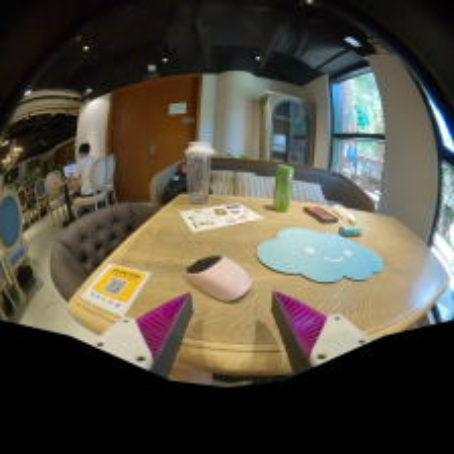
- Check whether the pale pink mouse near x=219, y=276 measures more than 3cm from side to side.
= yes
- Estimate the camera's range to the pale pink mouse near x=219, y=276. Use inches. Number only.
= 9.4
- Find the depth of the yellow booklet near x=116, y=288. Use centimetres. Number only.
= 22.8
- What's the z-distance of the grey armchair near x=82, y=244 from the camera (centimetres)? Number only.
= 50.5
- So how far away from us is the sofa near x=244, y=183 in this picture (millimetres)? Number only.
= 1389
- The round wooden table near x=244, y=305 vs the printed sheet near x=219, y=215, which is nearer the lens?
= round wooden table
